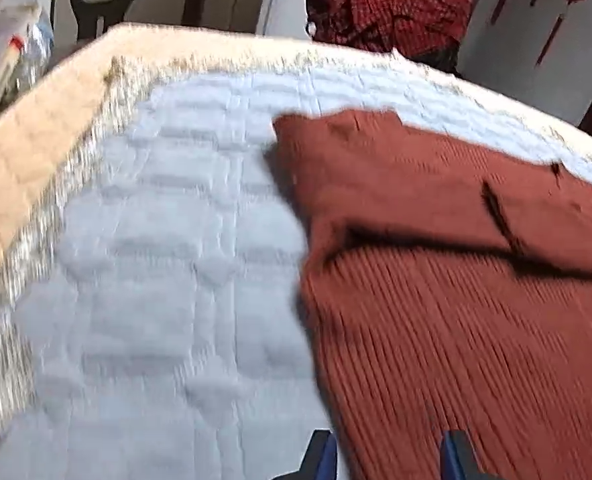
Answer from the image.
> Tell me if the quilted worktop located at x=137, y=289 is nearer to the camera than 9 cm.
No
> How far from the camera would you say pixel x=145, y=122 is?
28.9 cm
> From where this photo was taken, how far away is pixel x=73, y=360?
13.7 cm
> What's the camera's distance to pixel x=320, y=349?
15.4 cm
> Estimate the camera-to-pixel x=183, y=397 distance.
13.3 cm
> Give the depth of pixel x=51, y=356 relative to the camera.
13.6 cm
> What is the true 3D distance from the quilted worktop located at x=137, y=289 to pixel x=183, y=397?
5.5 cm
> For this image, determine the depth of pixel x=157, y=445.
11.8 cm
